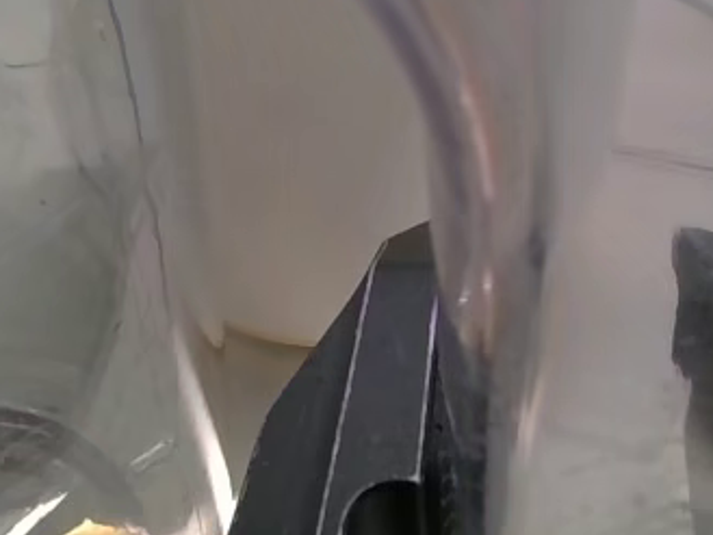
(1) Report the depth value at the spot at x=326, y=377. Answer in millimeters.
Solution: About 68 mm.
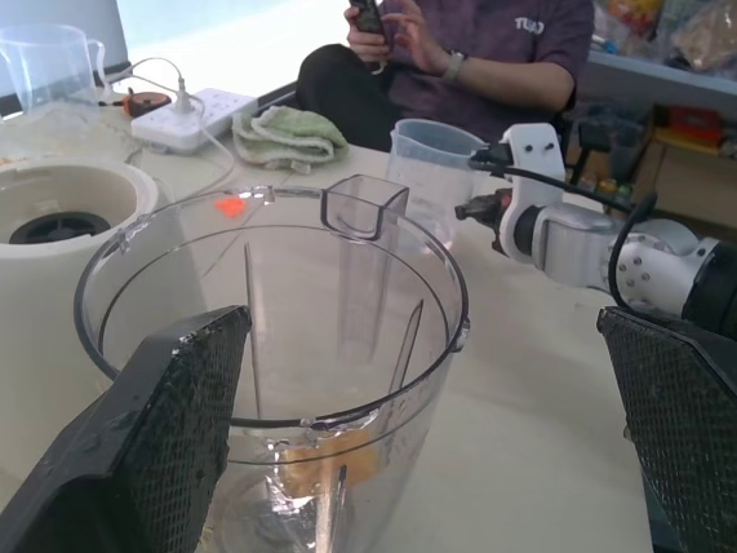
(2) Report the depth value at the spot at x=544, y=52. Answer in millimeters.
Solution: About 1018 mm.
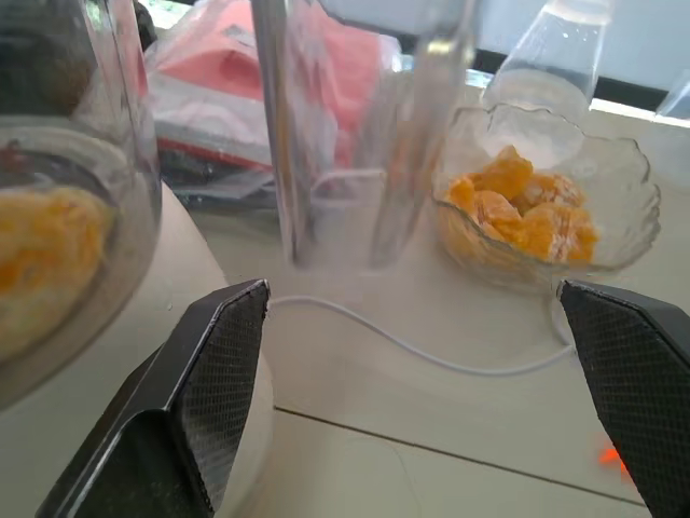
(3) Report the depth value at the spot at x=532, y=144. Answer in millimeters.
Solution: About 363 mm.
